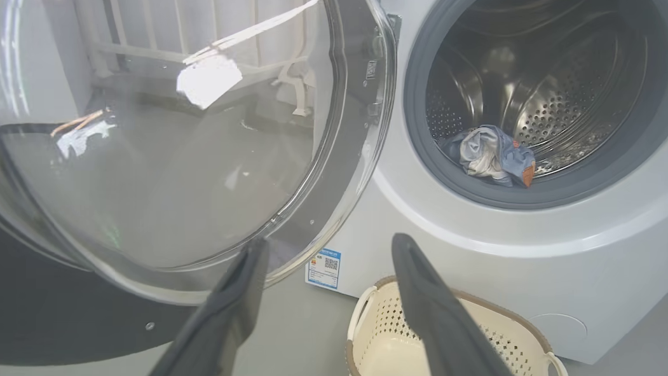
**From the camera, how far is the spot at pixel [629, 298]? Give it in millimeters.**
About 442 mm.

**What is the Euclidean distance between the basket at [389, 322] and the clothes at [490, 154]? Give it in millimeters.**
It comes to 348 mm.

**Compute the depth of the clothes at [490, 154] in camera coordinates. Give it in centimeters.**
Approximately 48.0 cm.

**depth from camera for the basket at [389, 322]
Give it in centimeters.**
About 57.1 cm.

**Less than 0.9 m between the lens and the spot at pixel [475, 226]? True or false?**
true

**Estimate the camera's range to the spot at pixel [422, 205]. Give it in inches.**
19.5 in from the camera.

